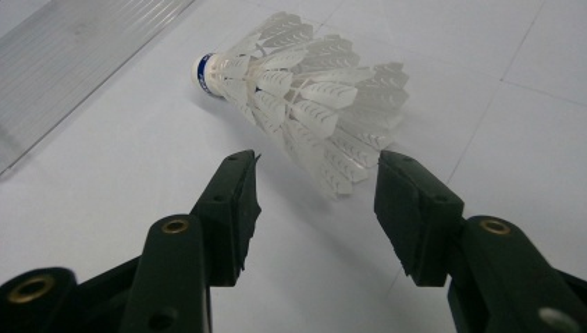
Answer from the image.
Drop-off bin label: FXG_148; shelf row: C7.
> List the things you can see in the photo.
A nested stack of shuttlecocks, part of a clear plastic object, a pale surface and two dark gripper jaws are in view.
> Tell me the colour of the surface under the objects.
The surface is white.
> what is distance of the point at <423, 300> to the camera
12.7 cm
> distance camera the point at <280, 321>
13.3 cm
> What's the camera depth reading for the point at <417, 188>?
7.8 cm
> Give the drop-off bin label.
FXG_148
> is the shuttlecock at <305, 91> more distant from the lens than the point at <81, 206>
no
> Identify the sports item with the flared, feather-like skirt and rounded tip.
It is a shuttlecock, apparently with others nested in a stack.
